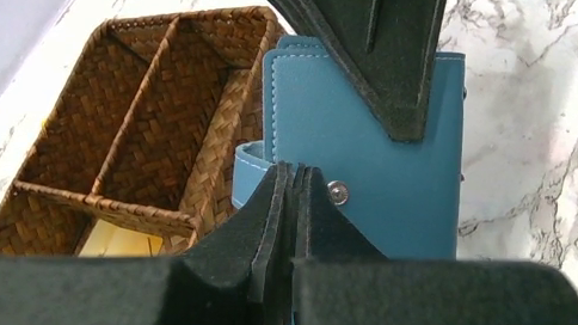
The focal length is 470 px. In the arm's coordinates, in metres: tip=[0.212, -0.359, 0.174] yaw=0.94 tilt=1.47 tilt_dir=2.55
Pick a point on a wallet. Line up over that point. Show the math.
Wallet: pixel (398, 190)
Where the gripper would land: (418, 290)
Error right in the picture ≈ 0.024 m (measured in the arm's xy plane; from this camera angle, the point appears left of the landing spot)
Error up in the picture ≈ 0.006 m
Picture right, in the arm's axes = (cos(yaw), sin(yaw)) = (cos(0.94), sin(0.94)) = (0.590, 0.808)
Picture up, in the arm's axes = (-sin(yaw), cos(yaw)) = (-0.808, 0.590)
Move = error right × picture right + error up × picture up = 0.024 × (0.590, 0.808) + 0.006 × (-0.808, 0.590) = (0.009, 0.023) m
Target = tip + move = (0.212, -0.359) + (0.009, 0.023) = (0.221, -0.336) m
Distance to move = √(0.009² + 0.023²) = 0.025 m
Lined up before moving (within 0.02 m)? 0.025 ≥ 0.02, so no
